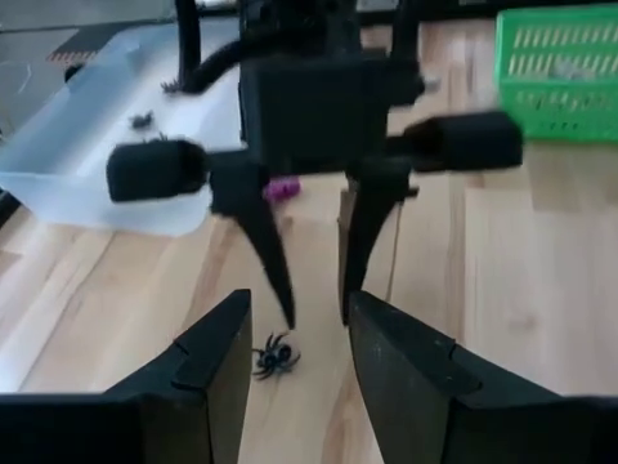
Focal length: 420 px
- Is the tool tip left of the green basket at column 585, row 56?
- Yes
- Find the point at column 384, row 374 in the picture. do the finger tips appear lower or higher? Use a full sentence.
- The finger tips are higher in the picture.
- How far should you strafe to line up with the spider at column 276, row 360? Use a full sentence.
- I need to move sideways to line up with the spider at column 276, row 360, and the move is 0.3 centimetres left.
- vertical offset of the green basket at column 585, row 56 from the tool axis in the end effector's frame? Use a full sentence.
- The up/down move of the end effector in its own frame that lines it up with the green basket at column 585, row 56 is 7.9 centimetres up.
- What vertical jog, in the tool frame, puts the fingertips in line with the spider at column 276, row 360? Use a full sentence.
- The vertical component of the spider at column 276, row 360's offset from the gripper axis, in the wrist image, is 10.0 centimetres down.
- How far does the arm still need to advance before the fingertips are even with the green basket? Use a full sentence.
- The green basket lies ahead of the gripper tips, along the gripper axis, by 28.8 centimetres.
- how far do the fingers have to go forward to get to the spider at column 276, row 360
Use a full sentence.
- The remaining forward travel before the fingers are even with the spider at column 276, row 360 is 11.3 centimetres.
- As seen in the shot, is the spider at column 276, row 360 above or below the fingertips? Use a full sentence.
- In the shot, the spider at column 276, row 360 is below the fingertips.
